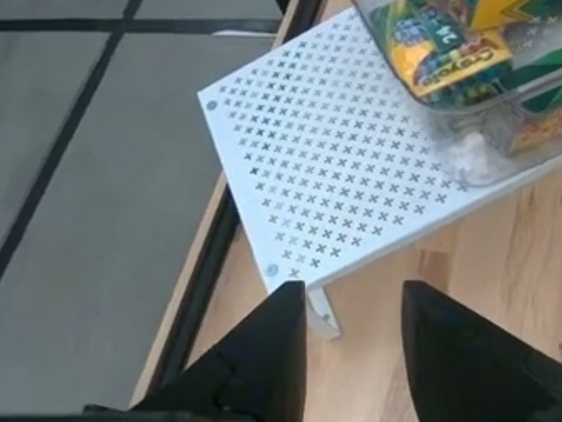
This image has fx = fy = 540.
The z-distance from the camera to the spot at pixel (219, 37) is 210.6 centimeters.
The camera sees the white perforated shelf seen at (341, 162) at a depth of 40.4 centimeters.
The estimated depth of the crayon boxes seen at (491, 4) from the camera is 33.5 centimeters.
